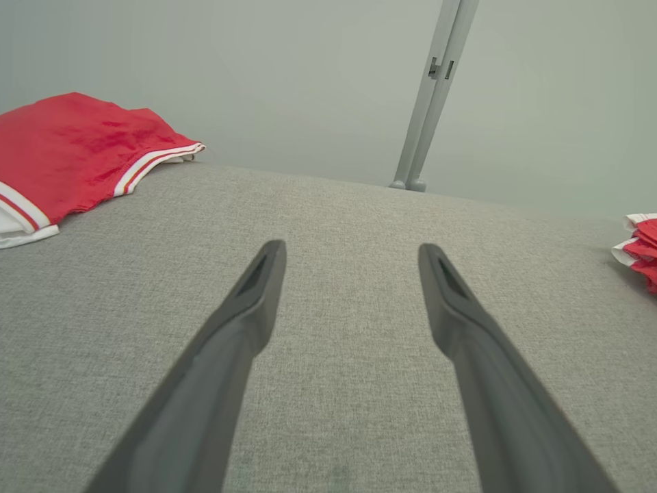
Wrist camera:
Estimate depth: the spot at pixel 220,137. Give it in centimetres.
~67.3 cm.
Estimate depth: the spot at pixel 300,315. Give it in centimetres.
~22.7 cm.
Estimate depth: the spot at pixel 55,53. Give it in centimetres.
~56.6 cm.
Estimate depth: the spot at pixel 405,183. Give it in centimetres.
~75.7 cm.
Estimate depth: the spot at pixel 176,148. Give it in centimetres.
~40.2 cm.
